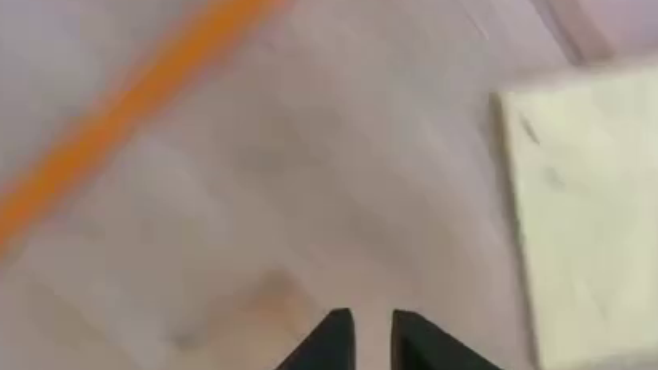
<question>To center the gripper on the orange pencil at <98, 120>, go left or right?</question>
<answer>Left</answer>
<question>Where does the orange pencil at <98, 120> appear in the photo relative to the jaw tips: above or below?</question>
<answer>Above</answer>
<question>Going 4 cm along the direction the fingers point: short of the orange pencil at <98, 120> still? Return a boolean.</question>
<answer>False</answer>
